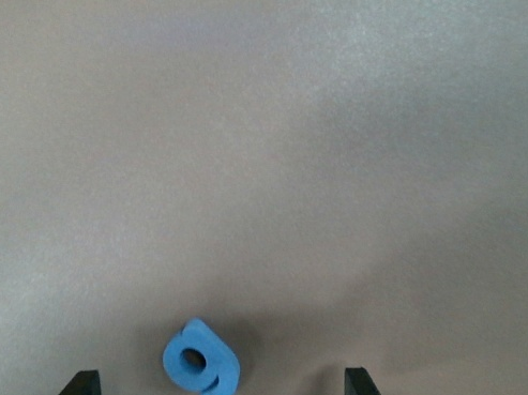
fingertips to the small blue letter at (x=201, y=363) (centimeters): 1.2
